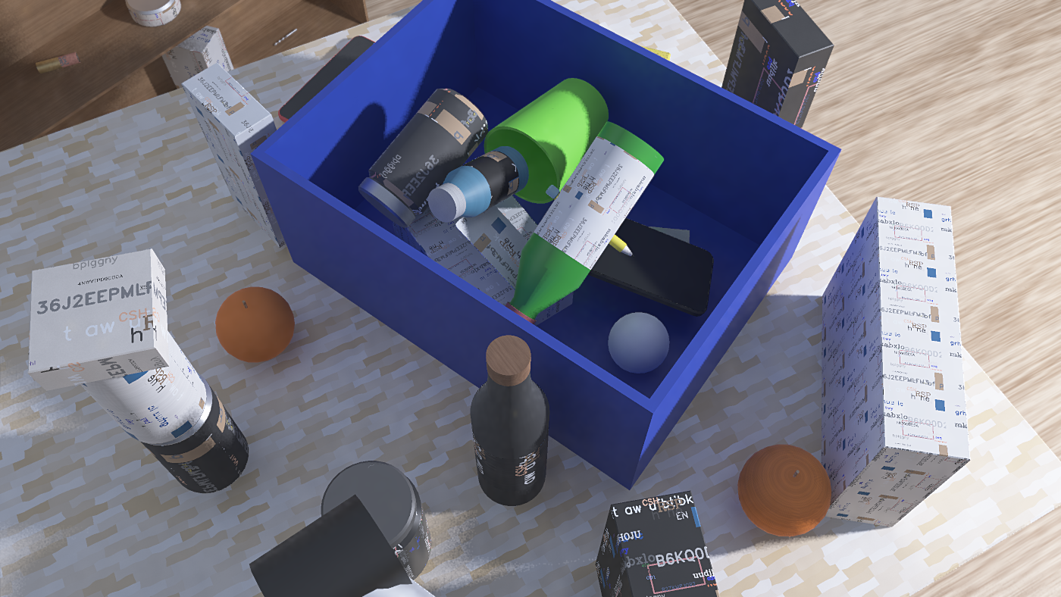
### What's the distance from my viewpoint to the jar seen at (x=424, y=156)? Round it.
83 cm.

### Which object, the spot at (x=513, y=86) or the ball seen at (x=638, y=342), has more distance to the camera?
The spot at (x=513, y=86).

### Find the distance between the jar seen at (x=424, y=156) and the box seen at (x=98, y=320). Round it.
33 cm.

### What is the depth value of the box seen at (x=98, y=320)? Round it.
59 cm.

